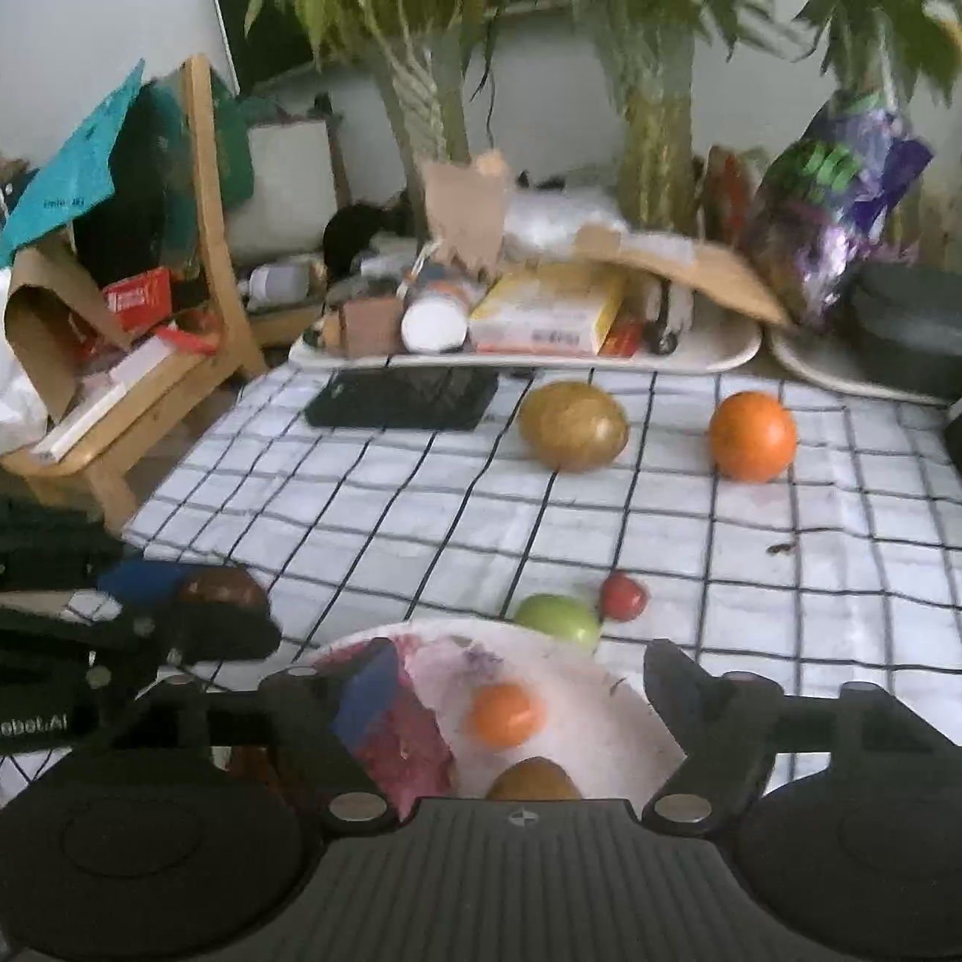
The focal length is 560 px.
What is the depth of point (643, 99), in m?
0.376
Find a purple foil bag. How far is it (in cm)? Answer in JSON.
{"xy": [837, 193], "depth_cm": 31.7}
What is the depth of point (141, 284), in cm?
69.3
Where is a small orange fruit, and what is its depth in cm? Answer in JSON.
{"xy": [504, 712], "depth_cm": 19.8}
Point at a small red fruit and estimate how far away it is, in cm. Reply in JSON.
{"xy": [624, 596], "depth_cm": 24.5}
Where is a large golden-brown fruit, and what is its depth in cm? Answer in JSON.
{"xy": [574, 426], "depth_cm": 29.9}
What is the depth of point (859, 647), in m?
0.215
